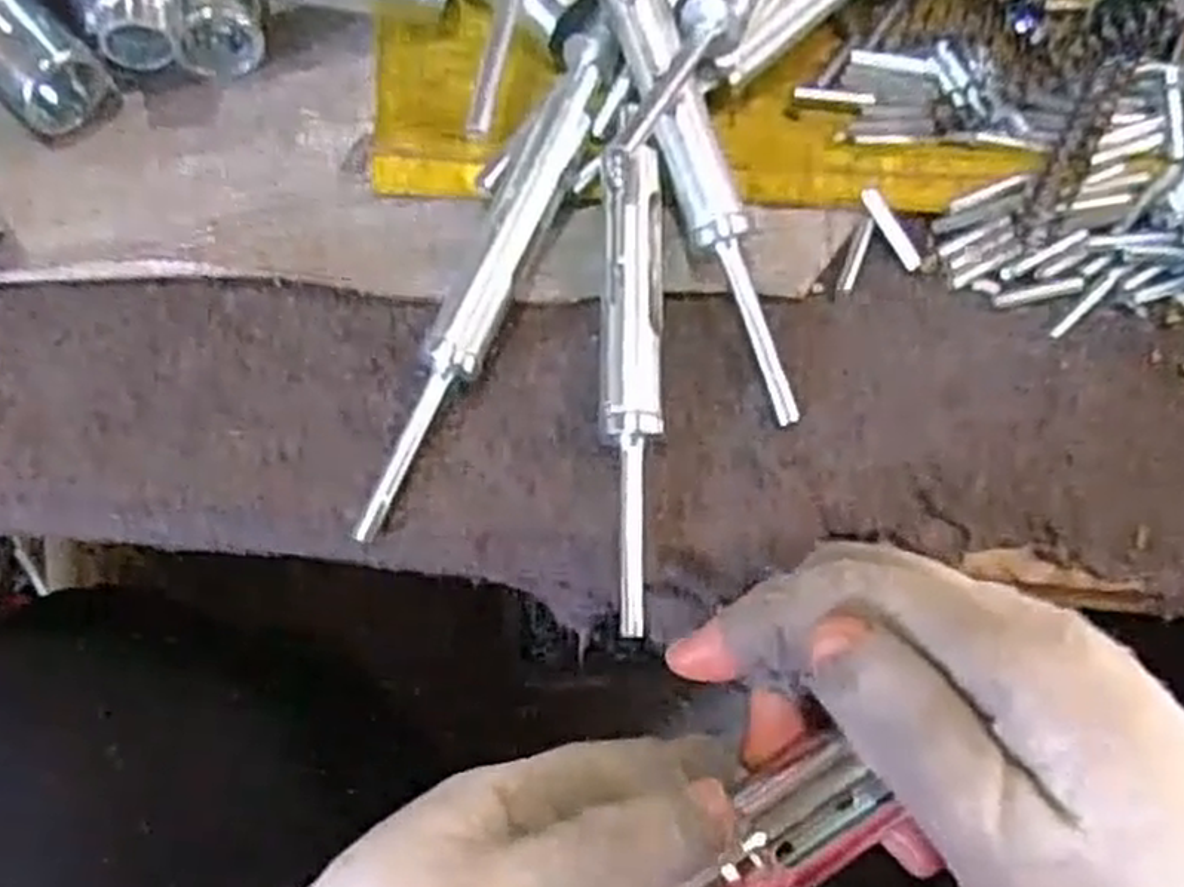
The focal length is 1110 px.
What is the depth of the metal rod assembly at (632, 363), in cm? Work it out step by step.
Endpoints: (632, 150), (632, 640)
Actual size ≈ 14.2 cm
Apparent size = 640 − 150 = 490 px
Depth = focal length × actual size ÷ apparent size = 1110 × 14.2 ÷ 490 = 32.2 cm
